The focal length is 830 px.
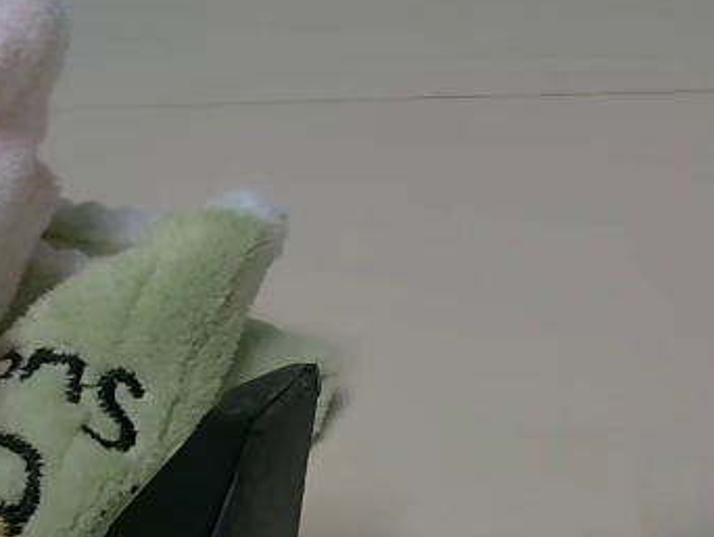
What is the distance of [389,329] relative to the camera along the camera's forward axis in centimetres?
21.8

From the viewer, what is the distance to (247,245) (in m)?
0.154

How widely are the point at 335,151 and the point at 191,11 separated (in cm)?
21.0

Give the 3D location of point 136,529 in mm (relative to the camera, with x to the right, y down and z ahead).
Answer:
(-22, 26, 85)

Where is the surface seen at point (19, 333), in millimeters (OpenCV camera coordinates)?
(-54, 11, 142)

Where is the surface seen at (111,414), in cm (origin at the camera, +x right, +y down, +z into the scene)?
(-3.8, 2.3, 13.6)

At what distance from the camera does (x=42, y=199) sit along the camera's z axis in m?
0.160

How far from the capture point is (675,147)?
305mm

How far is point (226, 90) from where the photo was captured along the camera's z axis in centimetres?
37.6

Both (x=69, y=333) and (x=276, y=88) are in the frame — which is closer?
(x=69, y=333)

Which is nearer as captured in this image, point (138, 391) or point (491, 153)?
point (138, 391)

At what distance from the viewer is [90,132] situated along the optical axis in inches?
13.38

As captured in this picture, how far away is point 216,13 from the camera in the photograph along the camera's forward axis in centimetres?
47.6

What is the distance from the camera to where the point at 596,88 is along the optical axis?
0.359 m

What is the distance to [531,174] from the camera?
0.952 ft

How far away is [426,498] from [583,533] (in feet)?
0.107

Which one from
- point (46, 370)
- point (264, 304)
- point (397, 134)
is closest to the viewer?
point (46, 370)

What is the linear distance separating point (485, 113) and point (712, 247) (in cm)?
12.6

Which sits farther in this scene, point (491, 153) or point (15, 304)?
point (491, 153)

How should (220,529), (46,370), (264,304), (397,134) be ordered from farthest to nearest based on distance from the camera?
(397,134) > (264,304) > (46,370) > (220,529)

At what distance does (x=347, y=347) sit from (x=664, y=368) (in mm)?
80

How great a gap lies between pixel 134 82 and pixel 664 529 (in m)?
0.312

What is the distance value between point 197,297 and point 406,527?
0.199 ft
